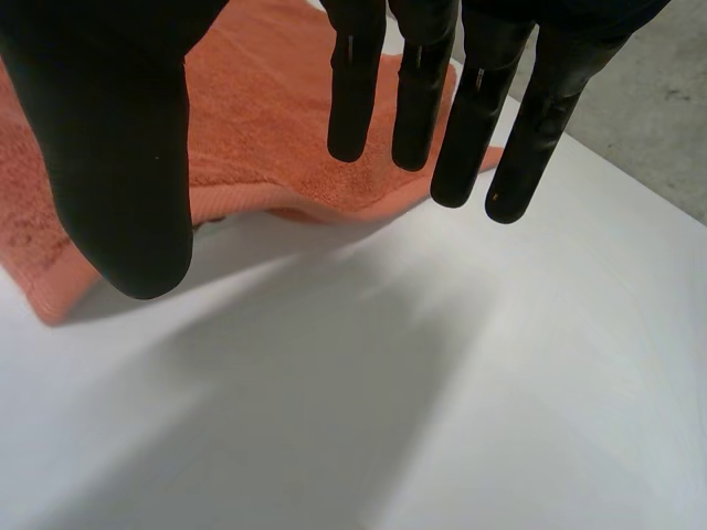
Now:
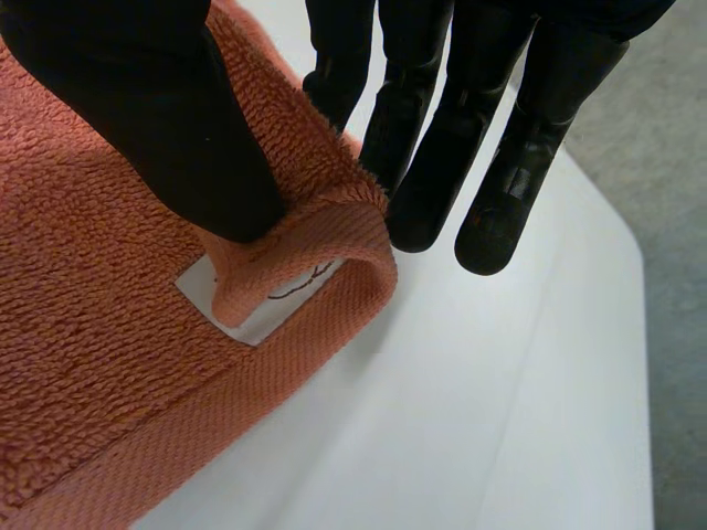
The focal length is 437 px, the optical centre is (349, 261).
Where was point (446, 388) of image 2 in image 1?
[644, 360]
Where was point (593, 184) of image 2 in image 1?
[701, 223]
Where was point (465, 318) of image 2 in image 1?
[637, 316]
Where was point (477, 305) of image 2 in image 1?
[642, 308]
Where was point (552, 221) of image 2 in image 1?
[676, 252]
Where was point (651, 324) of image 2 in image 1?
out of view
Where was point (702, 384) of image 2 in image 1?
out of view
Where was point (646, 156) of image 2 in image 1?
out of view
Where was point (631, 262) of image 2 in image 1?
out of view
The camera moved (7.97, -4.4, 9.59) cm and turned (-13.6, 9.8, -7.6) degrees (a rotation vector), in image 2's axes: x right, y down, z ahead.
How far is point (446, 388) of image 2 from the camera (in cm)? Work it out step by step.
Match in image 1: (644, 360)
Lens distortion: small
Corrected for the turn = (644, 360) rotated by (13.6, -9.8, 7.6) degrees = (532, 280)
Parallax in y = 280 − 388 = -108 px
Pixels from centre = 280 − 261 = 19 px
Depth = (focal length × move down − pixels from centre × move ahead) / parallax = (437 × (-4.4) − 19 × 9.59) / (-108) = (-1922.8 − 182.21) / (-108) = -2105.01 / (-108) = 19.5 cm
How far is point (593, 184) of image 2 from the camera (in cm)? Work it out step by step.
Match in image 1: (701, 223)
Lens distortion: small
Corrected for the turn = (701, 223) rotated by (13.6, -9.8, 7.6) degrees = (609, 165)
Parallax in y = 165 − 184 = -19 px
Pixels from centre = 165 − 261 = -96 px
Depth = (focal length × move down − pixels from centre × move ahead) / parallax = (437 × (-4.4) − (-96) × 9.59) / (-19) = (-1922.8 − (-920.64)) / (-19) = -1002.16 / (-19) = 52.7 cm
